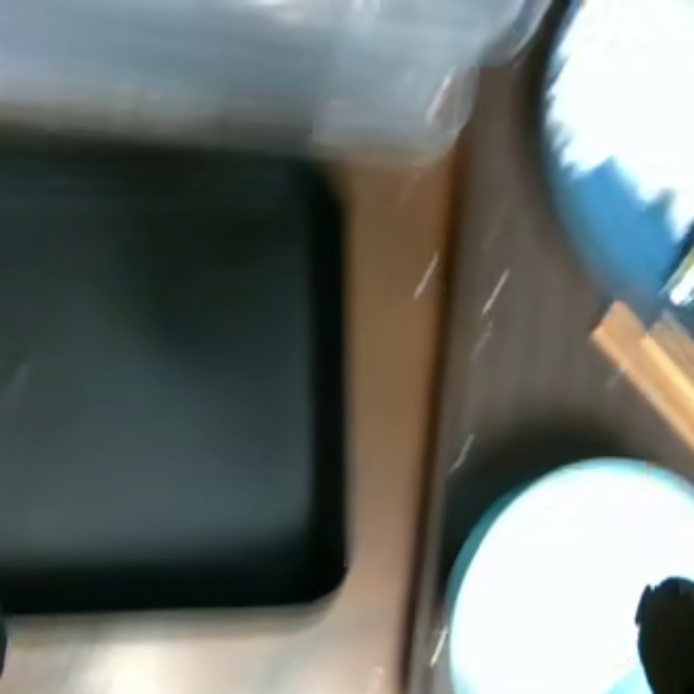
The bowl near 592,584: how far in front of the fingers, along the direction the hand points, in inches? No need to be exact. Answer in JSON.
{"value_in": 7}
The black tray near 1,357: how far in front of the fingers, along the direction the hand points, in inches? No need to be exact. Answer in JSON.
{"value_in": 7}
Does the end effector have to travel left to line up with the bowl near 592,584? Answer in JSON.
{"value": false}
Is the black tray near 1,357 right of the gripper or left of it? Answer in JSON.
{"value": "left"}
